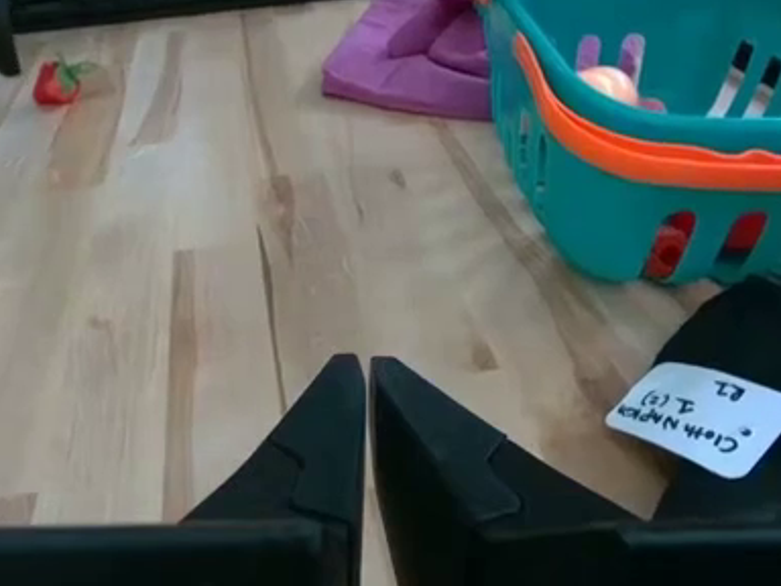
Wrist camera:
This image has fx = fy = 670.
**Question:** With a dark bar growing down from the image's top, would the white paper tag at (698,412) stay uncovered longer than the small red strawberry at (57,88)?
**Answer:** Yes.

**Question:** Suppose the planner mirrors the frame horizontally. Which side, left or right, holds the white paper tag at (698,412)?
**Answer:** Left.

